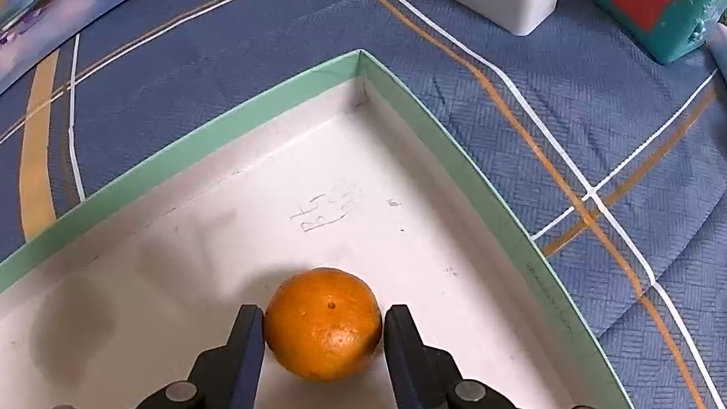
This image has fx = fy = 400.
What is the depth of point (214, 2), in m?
0.234
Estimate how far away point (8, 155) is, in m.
0.215
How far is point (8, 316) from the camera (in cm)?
16.3
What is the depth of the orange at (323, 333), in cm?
12.3
